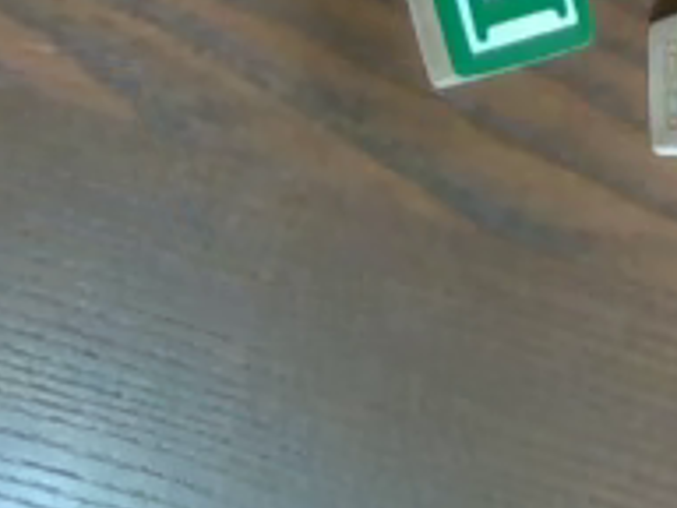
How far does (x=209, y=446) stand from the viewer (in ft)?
0.85

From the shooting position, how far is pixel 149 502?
0.847 ft

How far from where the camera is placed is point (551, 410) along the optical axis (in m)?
0.26

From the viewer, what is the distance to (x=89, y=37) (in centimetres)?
24.9

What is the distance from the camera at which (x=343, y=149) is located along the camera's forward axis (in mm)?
255

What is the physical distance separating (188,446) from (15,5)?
10.3 centimetres

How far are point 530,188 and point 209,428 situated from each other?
0.295ft

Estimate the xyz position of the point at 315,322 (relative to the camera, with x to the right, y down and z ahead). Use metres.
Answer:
(-0.005, 0.015, 0.258)

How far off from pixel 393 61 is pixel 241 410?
85 millimetres

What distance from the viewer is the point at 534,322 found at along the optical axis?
261mm

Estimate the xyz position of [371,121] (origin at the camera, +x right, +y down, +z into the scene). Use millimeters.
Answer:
(7, -29, 255)

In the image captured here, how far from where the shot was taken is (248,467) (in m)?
0.26

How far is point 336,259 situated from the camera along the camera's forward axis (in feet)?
0.84

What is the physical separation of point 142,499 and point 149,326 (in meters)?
0.04

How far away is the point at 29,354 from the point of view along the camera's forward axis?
25.4 centimetres

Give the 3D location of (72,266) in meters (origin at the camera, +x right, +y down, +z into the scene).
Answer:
(-0.058, 0.003, 0.253)

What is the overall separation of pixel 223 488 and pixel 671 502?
0.10m

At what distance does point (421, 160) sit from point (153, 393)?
7.9 centimetres
